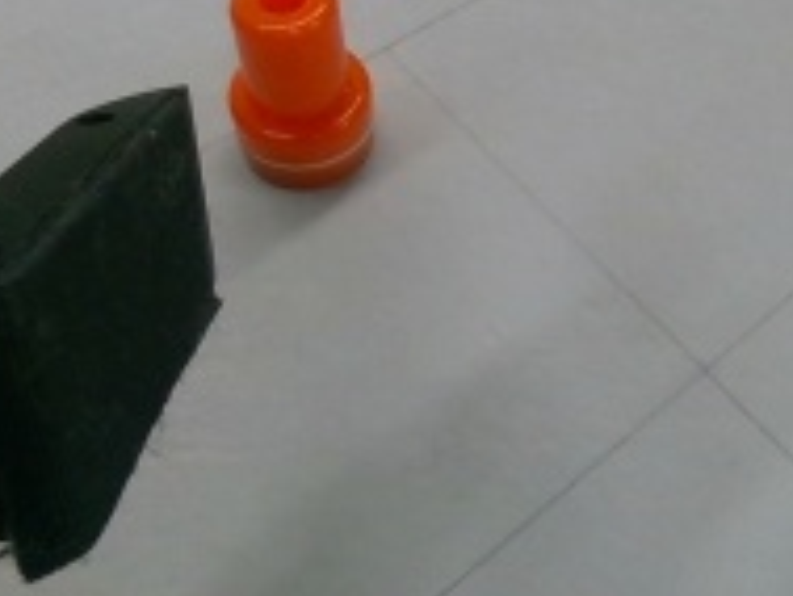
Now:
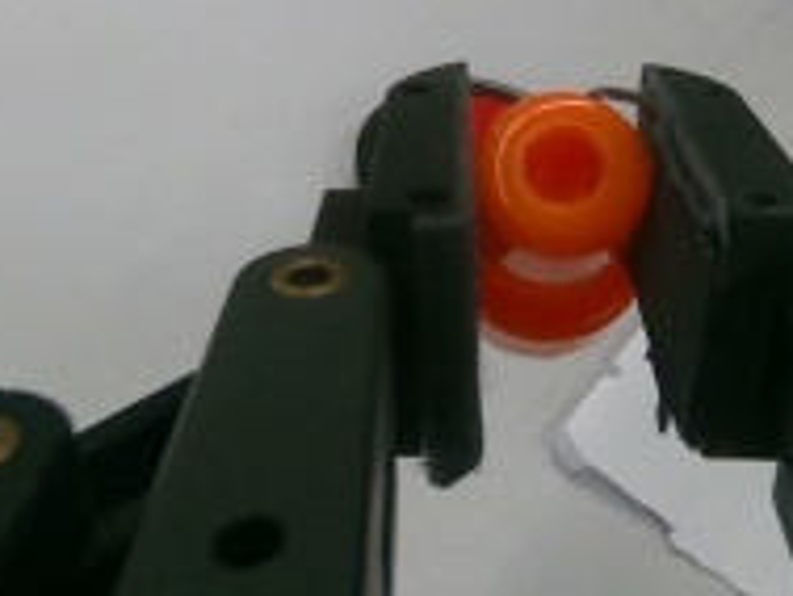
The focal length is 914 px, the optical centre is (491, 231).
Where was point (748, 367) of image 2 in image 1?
on the gripper
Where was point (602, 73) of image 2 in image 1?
out of view
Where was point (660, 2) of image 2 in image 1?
out of view
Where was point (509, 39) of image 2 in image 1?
out of view
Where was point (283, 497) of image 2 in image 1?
on the gripper
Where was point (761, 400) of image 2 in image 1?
on the gripper
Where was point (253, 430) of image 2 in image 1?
on the gripper
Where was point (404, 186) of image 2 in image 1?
on the gripper
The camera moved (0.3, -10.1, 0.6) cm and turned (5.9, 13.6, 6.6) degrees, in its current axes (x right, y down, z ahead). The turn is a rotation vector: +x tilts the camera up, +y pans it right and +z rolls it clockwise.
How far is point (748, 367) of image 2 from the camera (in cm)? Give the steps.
In image 1: it moves with the camera, so can't triangulate
Depth ≈ 8.7 cm
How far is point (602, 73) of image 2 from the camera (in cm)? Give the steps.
In image 1: out of view, so can't triangulate
Depth ≈ 31.3 cm
